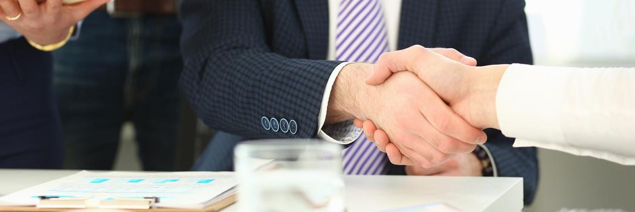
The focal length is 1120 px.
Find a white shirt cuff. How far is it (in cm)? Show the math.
Pixel: (339, 128)
Edges: (333, 70), (338, 143)
Size in the image = √((338 − 333)² + (143 − 70)²) = 73 px
Real size ≈ 8.7 cm
Distance from the camera = focal length × real size / size in the image = 1120 × 8.7 / 73 = 133.5 cm
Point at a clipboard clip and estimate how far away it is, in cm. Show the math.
Pixel: (96, 202)
Edges: (37, 202), (158, 202)
Size in the image = 158 − 37 = 121 px
Real size ≈ 11.2 cm
Distance from the camera = focal length × real size / size in the image = 1120 × 11.2 / 121 = 103.7 cm
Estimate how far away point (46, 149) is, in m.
1.514
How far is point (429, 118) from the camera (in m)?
1.203
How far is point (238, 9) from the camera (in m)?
1.471
